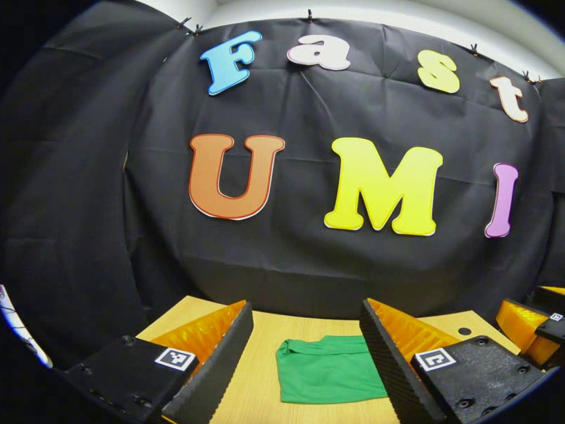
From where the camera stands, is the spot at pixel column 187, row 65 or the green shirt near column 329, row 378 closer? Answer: That would be the green shirt near column 329, row 378.
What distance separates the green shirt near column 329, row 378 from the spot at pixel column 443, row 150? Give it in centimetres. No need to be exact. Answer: I get 79 centimeters.
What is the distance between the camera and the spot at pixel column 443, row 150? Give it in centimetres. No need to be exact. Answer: I'd say 54 centimeters.
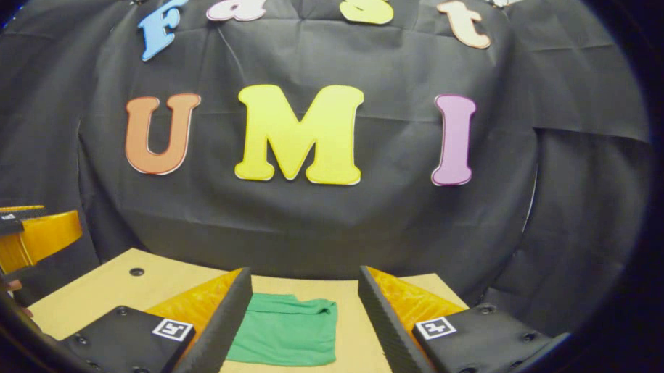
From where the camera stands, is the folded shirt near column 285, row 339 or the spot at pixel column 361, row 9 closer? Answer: That would be the folded shirt near column 285, row 339.
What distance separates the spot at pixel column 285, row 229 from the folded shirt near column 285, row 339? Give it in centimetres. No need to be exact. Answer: I get 35 centimeters.
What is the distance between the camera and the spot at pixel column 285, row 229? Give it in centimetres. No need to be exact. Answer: I'd say 65 centimeters.
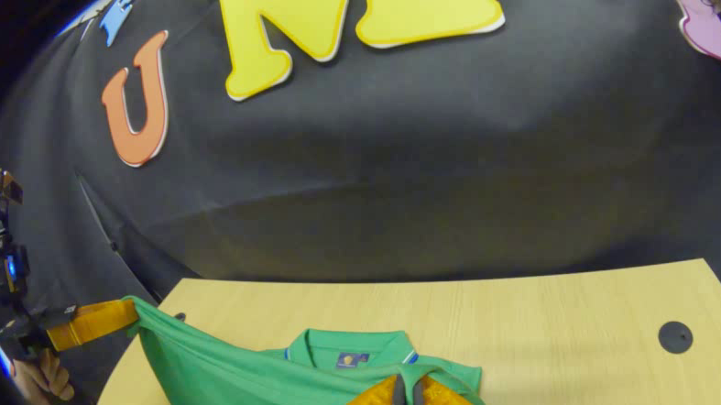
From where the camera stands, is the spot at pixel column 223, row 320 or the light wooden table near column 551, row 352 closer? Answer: That would be the light wooden table near column 551, row 352.
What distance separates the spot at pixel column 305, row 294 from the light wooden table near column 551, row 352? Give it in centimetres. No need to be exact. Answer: I get 39 centimeters.
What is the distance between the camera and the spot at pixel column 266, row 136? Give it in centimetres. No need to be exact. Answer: I'd say 37 centimeters.
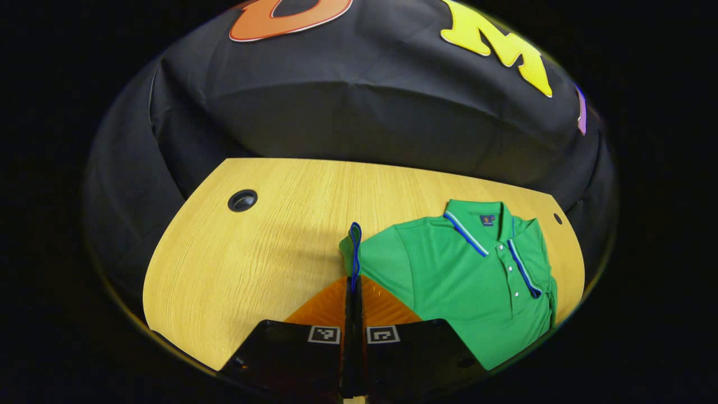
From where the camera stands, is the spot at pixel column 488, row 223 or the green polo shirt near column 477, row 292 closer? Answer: That would be the green polo shirt near column 477, row 292.
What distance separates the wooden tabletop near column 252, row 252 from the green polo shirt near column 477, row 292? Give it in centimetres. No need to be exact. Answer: I get 29 centimeters.
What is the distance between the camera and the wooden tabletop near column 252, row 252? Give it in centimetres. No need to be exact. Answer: I'd say 19 centimeters.
